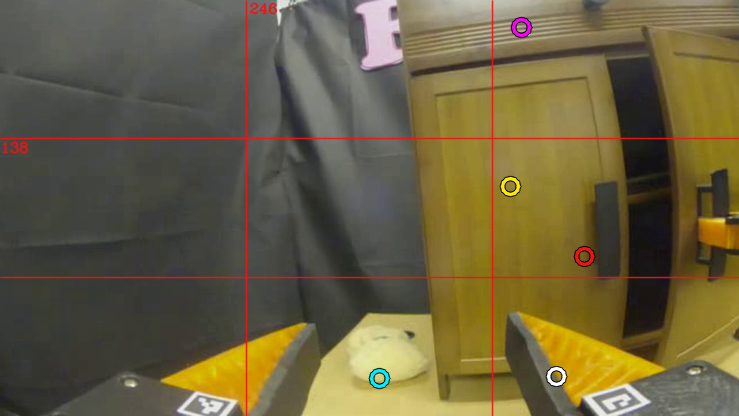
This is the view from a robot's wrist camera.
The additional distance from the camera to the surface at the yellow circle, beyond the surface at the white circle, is two hundred twenty-one millimetres.
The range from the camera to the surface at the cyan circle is four hundred fifty-four millimetres.
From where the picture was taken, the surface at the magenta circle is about two hundred eighty-three millimetres away.
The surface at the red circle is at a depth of two hundred ninety-five millimetres.
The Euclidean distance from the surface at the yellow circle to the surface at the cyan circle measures three hundred forty millimetres.
